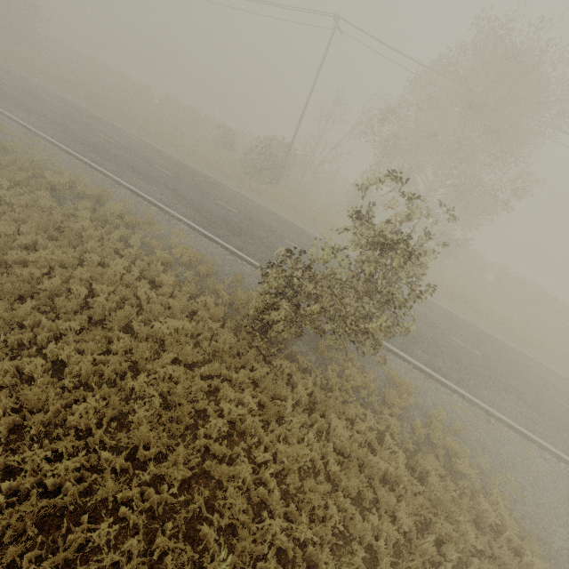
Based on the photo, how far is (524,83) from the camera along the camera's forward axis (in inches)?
578

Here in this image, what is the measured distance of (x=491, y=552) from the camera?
6625mm

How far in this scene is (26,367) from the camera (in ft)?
20.7

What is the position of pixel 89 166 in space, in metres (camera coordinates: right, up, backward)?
(-10.49, 6.33, -15.30)

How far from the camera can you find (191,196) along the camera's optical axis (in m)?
16.4

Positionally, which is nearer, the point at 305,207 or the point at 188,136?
the point at 305,207

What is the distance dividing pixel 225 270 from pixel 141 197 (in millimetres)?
6597

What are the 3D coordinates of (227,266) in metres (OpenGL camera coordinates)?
(-2.52, 0.80, -12.52)

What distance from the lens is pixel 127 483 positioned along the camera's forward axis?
5.54 m

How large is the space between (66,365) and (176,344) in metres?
2.57

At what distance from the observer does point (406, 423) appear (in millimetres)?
9062

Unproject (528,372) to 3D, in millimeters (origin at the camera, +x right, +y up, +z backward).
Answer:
(12197, -4377, -14219)

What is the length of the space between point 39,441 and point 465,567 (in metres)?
9.61

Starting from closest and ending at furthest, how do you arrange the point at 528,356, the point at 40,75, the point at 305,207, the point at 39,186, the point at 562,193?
the point at 39,186 → the point at 528,356 → the point at 305,207 → the point at 40,75 → the point at 562,193

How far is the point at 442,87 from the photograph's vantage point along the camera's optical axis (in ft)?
59.4

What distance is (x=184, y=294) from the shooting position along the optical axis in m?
10.1

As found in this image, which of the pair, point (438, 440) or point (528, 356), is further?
point (528, 356)

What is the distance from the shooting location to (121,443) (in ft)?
19.8

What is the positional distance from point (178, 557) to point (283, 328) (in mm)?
5001

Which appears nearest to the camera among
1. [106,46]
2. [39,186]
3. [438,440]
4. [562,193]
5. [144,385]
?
[144,385]

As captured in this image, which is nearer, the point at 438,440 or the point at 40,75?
the point at 438,440

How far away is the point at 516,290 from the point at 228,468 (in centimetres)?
2947
